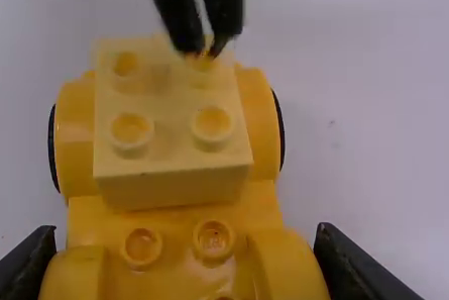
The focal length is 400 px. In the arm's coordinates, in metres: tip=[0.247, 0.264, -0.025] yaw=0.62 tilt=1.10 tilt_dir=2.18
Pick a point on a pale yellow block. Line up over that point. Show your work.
Pale yellow block: pixel (171, 153)
Spot straight below the gripper: (189, 248)
Gap right in the picture ≈ -0.004 m
Gap up in the picture ≈ 0.012 m
Picture right, in the arm's axes = (cos(yaw), sin(yaw)) = (cos(0.62), sin(0.62)) = (0.814, 0.581)
Picture up, in the arm's axes = (-sin(yaw), cos(yaw)) = (-0.581, 0.814)
Move = gap right × picture right + gap up × picture up = -0.004 × (0.814, 0.581) + 0.012 × (-0.581, 0.814) = (-0.010, 0.007) m
New position = tip + move = (0.247, 0.264) + (-0.010, 0.007) = (0.237, 0.271) m
Distance to move = √((-0.010)² + 0.007²) = 0.012 m
Already lined up (within 0.02 m)? 0.012 < 0.02, so yes
